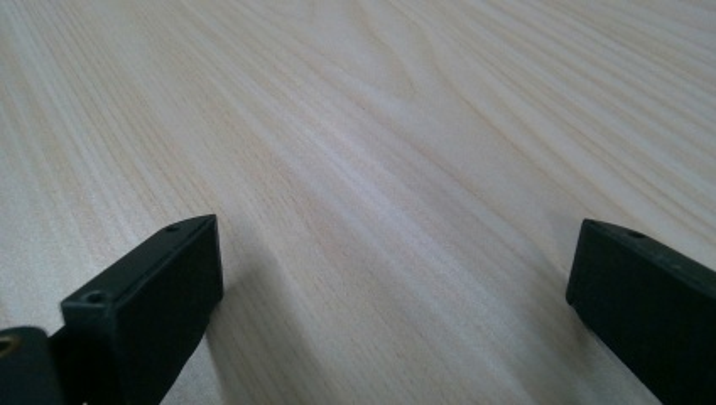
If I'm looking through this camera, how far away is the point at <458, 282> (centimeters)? 9.8 centimeters or so.
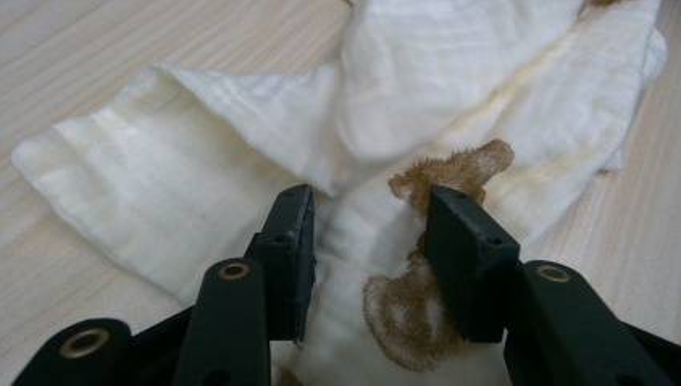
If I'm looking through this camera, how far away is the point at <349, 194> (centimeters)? 9.9 centimeters or so.
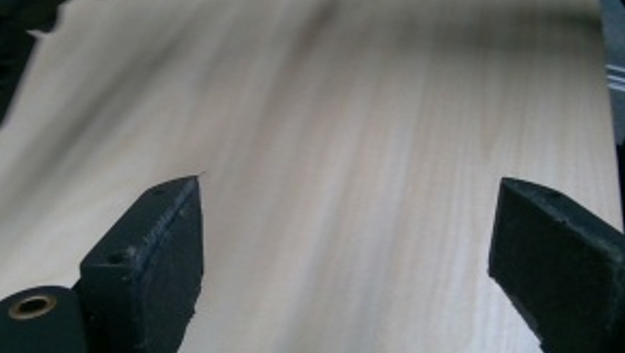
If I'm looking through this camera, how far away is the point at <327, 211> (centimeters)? 22.0 centimeters or so.
